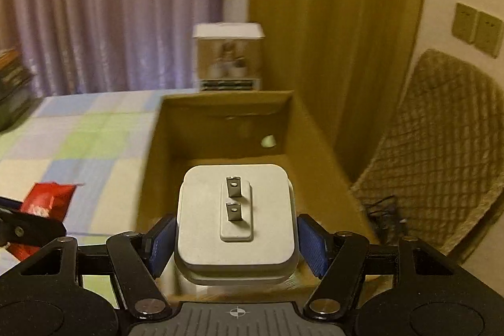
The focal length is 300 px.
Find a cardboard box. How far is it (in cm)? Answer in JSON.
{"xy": [228, 48], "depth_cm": 55.3}
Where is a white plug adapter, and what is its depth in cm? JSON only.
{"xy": [236, 212], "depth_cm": 12.3}
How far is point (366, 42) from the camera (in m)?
0.724
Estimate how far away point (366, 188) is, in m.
0.886
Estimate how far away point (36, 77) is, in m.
1.428
